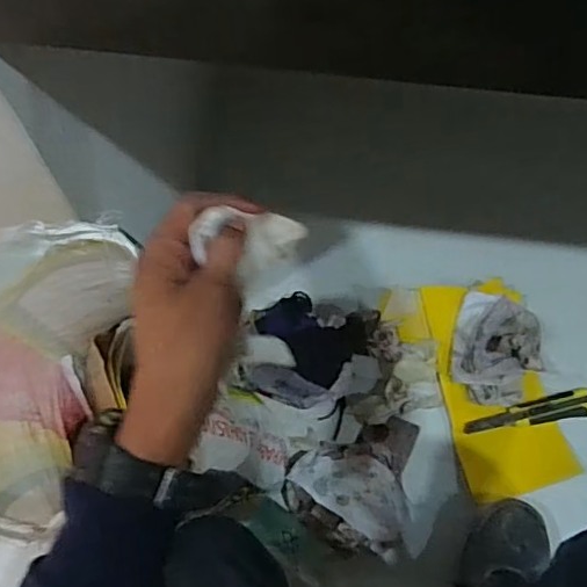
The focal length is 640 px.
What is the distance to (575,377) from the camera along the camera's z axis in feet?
3.225

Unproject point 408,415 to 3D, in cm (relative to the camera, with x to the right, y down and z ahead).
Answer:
(17.1, 18.3, 93.9)

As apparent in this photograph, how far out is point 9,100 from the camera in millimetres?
507

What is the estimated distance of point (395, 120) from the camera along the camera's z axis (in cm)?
101.6

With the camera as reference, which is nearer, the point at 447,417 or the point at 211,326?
the point at 211,326

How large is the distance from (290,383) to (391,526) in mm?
236

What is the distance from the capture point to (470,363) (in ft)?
3.080

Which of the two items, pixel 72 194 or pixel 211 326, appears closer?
pixel 211 326

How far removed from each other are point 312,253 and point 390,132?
8.83 inches

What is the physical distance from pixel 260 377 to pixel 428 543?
329mm

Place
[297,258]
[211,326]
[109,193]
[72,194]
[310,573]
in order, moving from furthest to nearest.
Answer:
[297,258], [310,573], [109,193], [72,194], [211,326]

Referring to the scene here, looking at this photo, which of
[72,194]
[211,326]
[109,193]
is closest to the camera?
[211,326]

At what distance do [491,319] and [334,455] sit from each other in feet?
1.018

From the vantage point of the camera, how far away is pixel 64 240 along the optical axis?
58.4cm

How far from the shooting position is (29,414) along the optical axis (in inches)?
26.66

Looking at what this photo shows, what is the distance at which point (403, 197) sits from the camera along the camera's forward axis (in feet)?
3.469

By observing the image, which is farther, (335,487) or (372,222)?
(372,222)

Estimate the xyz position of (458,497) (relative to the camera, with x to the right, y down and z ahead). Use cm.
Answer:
(23.5, 28.9, 89.0)

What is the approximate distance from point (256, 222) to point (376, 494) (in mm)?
570

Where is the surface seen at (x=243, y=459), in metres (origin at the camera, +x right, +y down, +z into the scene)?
(-0.056, 0.186, 0.702)

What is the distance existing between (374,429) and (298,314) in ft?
0.669

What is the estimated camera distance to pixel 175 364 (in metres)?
0.351

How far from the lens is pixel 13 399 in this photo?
2.166 ft
